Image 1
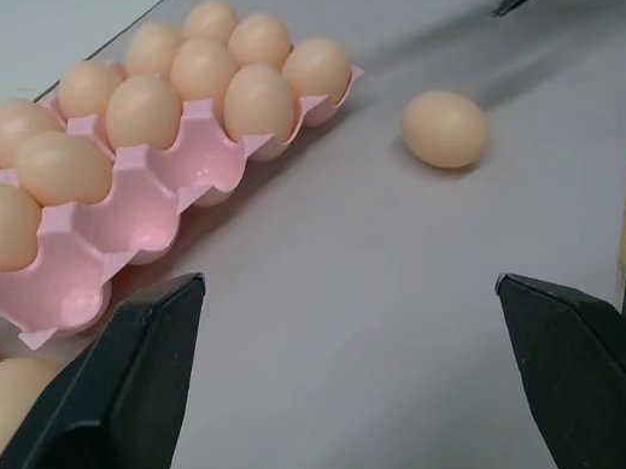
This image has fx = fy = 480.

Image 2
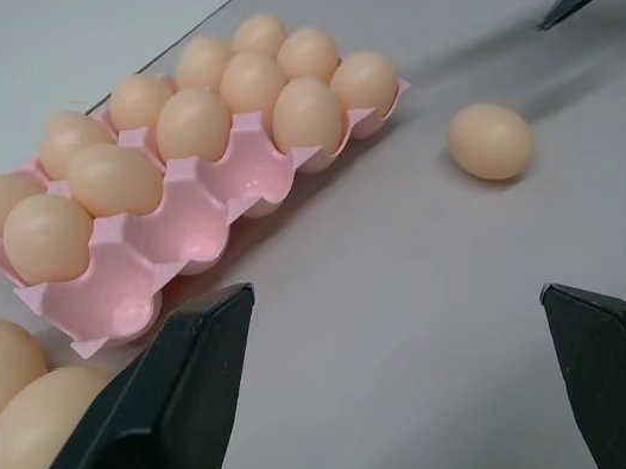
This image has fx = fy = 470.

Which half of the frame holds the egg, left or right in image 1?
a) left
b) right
b
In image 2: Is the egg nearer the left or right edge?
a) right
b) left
a
